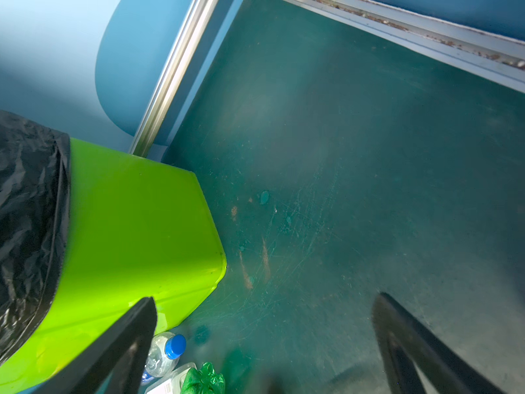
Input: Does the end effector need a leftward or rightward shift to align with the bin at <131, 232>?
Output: Looks like left.
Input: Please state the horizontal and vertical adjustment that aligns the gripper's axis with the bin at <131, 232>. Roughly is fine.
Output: Shift 15 cm to the left and 9 cm down.
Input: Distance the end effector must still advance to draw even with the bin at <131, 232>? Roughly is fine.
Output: Roughly 16 cm ahead of the tips.
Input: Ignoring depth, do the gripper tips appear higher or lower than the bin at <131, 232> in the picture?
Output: In the picture, the gripper tips appear lower than the bin at <131, 232>.
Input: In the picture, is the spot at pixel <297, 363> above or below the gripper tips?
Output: In the picture, the spot at pixel <297, 363> is below the gripper tips.
